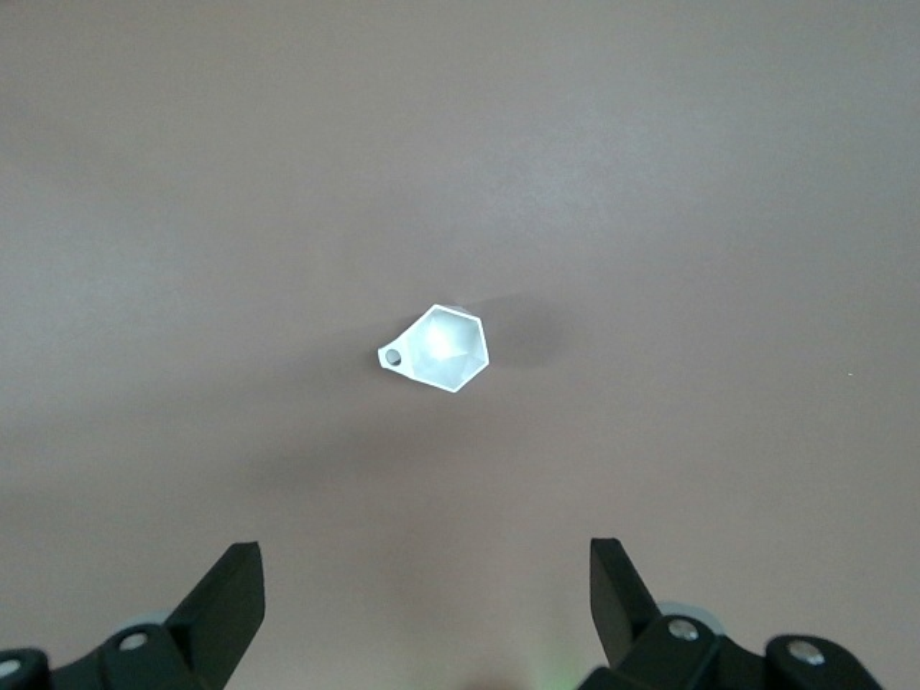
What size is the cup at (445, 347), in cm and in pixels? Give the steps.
Actual span ≈ 10.1 cm
Edges: (409, 377), (481, 319)
Span in pixels = sqrt((481 - 409)^2 + (377 - 319)^2) = 92 px
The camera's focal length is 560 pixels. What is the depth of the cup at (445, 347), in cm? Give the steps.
Distance from the camera = focal length * actual span / span in pixels = 560 * 10.1 / 92 = 61.5 cm
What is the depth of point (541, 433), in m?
0.644
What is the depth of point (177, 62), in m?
0.589
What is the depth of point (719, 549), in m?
0.657
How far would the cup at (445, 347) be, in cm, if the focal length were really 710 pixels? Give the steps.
Distance from the camera = focal length * actual span / span in pixels = 710 * 10.1 / 92 = 77.9 cm
